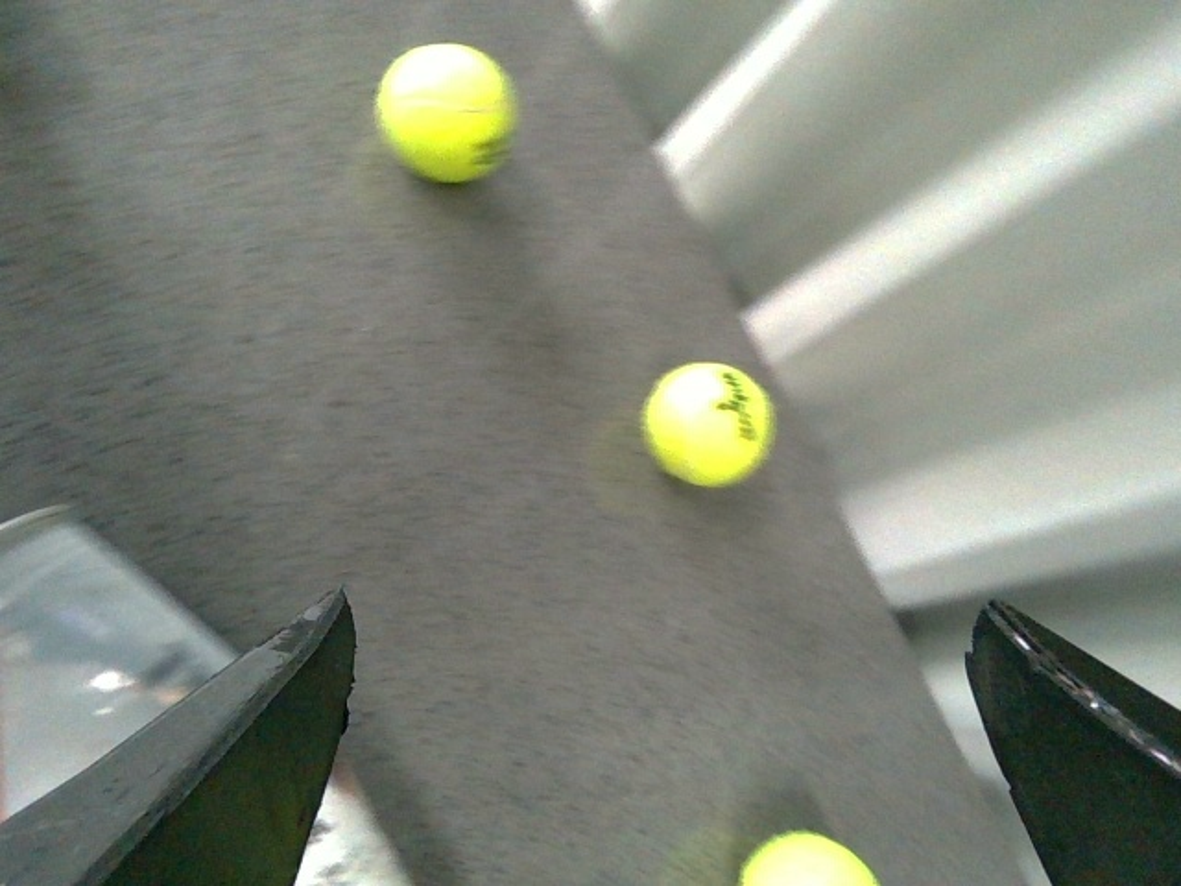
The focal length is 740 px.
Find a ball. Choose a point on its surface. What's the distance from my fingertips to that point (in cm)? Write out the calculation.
Where the fingertips would meet: pixel (649, 617), depth ≈ 10.0 cm
Ball: pixel (445, 106), depth ≈ 35.4 cm
Ahead = object depth − fingertip depth = 35.4 − 10.0 = 25.4 cm
Right of the fingertips ≈ -7.8 cm
Down from the fingertips ≈ -19.0 cm
Total distance = √(ahead² + right² + down²) = √(25.4² + (-7.8)² + (-19.0)²) = 32.7 cm
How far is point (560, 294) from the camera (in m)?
0.439
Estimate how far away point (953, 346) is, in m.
0.461
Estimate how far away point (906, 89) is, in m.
0.436
